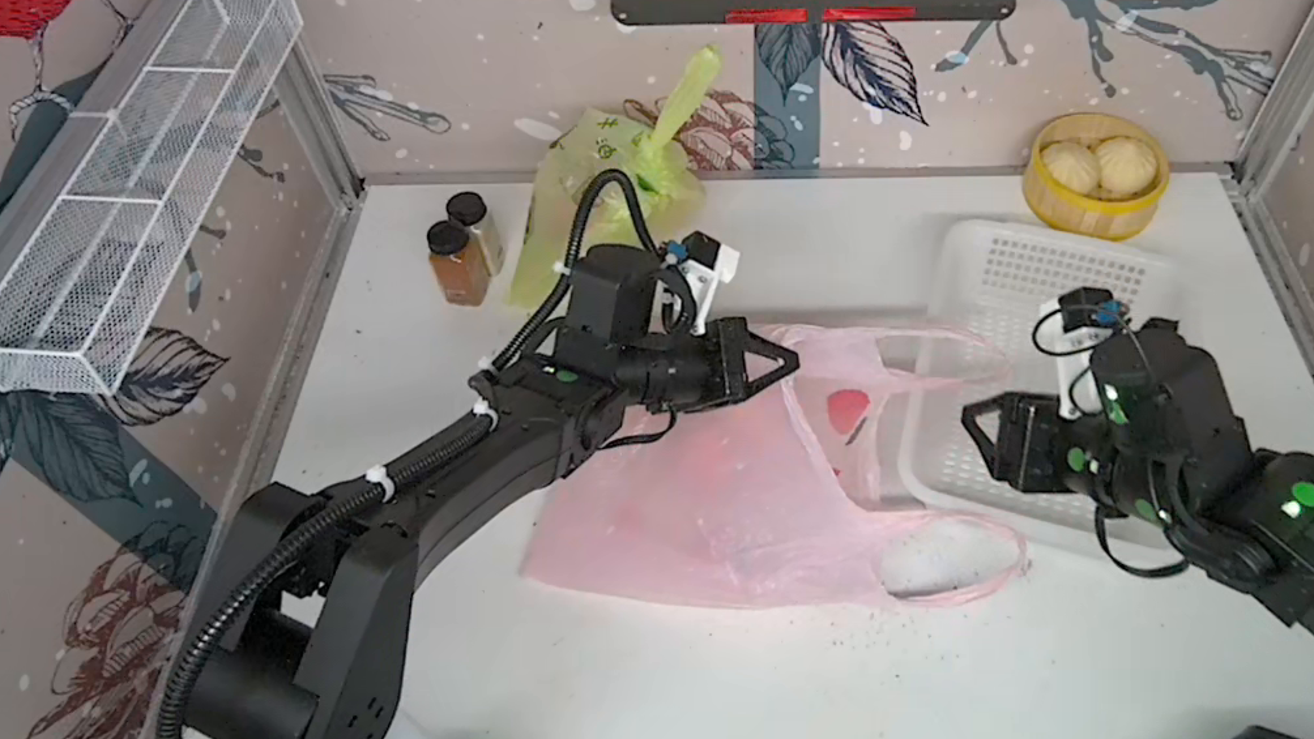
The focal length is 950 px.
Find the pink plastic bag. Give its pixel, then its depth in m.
(758, 495), 0.875 m
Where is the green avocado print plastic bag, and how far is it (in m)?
(597, 140), 0.985 m
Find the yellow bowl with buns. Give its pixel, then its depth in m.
(1089, 175), 1.152 m
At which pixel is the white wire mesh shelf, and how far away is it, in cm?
(229, 30), 94.3 cm
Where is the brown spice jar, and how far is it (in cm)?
(460, 268), 105.8 cm
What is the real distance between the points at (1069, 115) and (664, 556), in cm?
75.2
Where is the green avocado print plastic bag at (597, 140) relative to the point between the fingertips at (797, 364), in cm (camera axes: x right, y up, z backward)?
-20.0, 21.6, -14.5
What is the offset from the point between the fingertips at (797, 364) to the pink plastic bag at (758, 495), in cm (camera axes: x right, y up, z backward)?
-3.4, -12.4, -3.4
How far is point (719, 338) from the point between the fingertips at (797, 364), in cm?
10.9
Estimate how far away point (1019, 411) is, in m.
0.665
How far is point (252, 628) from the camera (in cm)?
47.1
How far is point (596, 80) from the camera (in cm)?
118.5
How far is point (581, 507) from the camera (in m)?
0.939
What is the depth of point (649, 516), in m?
0.918
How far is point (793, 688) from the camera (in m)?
0.822
